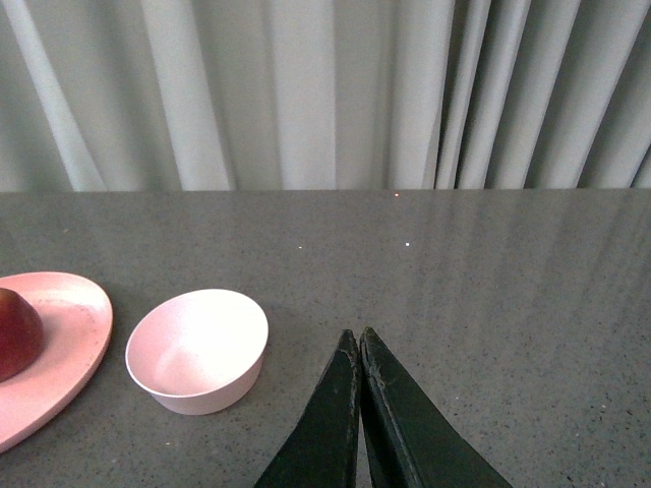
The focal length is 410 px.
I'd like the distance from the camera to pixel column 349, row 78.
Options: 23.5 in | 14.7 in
23.5 in
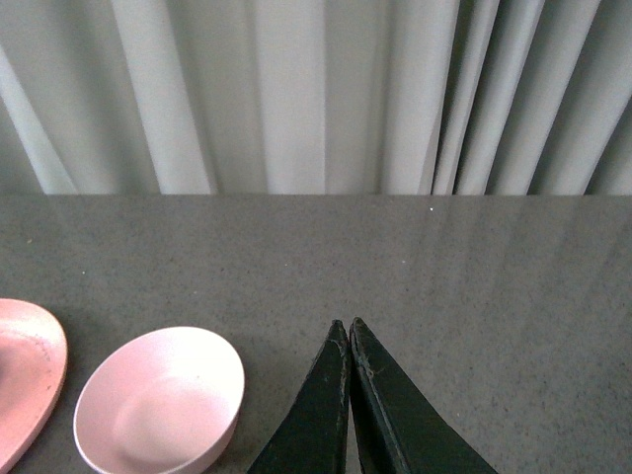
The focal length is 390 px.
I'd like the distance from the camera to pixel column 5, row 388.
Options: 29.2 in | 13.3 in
13.3 in
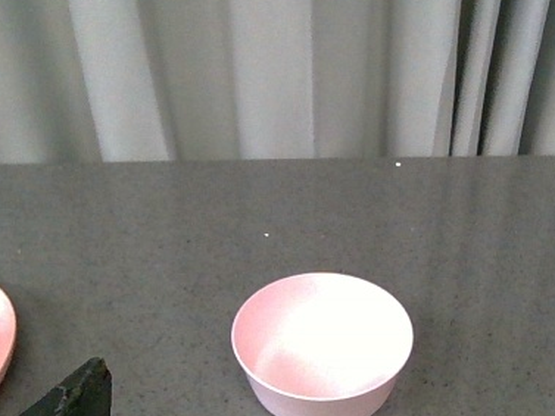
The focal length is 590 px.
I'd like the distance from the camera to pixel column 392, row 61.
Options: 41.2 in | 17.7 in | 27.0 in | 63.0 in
27.0 in
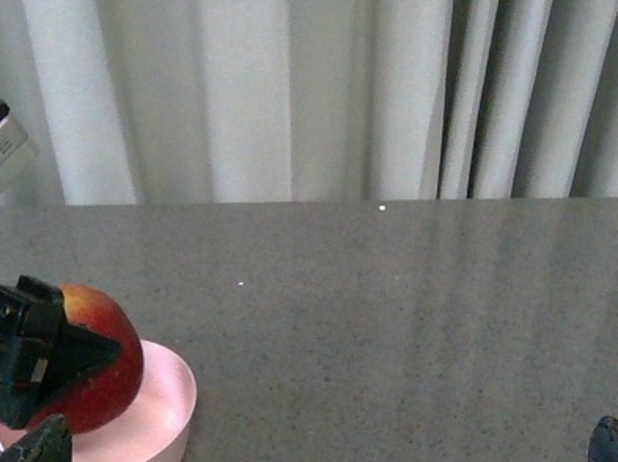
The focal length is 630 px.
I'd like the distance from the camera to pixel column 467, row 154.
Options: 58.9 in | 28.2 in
28.2 in
